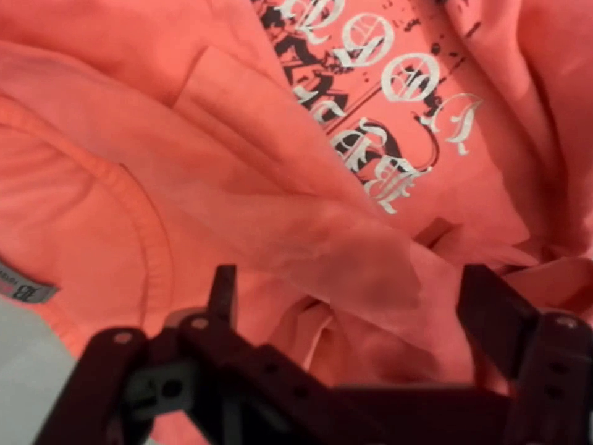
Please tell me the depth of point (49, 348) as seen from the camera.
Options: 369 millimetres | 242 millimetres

242 millimetres

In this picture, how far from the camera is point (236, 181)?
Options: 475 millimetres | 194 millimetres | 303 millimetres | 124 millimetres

194 millimetres

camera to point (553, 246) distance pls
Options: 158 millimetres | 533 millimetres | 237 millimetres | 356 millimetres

237 millimetres

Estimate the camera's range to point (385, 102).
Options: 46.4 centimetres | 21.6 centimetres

21.6 centimetres

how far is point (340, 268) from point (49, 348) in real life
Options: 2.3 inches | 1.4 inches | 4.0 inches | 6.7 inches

6.7 inches

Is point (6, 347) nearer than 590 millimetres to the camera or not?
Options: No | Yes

Yes

